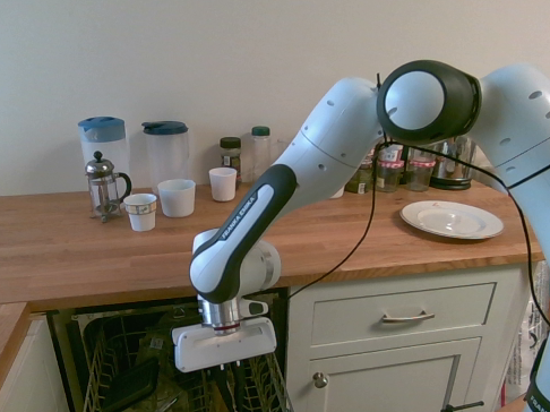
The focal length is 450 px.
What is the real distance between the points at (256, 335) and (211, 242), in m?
0.250
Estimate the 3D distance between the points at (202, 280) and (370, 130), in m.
0.343
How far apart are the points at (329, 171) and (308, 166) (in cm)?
3.3
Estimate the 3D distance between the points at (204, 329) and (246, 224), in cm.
25.5
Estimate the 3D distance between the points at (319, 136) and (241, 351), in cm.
43.5
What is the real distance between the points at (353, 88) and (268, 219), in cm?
22.1
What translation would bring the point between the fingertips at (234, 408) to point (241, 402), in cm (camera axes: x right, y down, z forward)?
1.3, -1.3, -0.5
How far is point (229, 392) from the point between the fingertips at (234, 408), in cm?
3.9
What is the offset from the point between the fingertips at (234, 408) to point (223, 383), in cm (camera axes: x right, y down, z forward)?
-2.1, -5.3, -1.5
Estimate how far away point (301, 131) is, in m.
0.697
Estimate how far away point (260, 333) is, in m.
0.889
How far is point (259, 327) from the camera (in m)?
0.892
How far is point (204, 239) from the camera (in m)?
0.850
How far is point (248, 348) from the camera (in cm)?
87.6
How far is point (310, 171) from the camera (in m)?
0.676
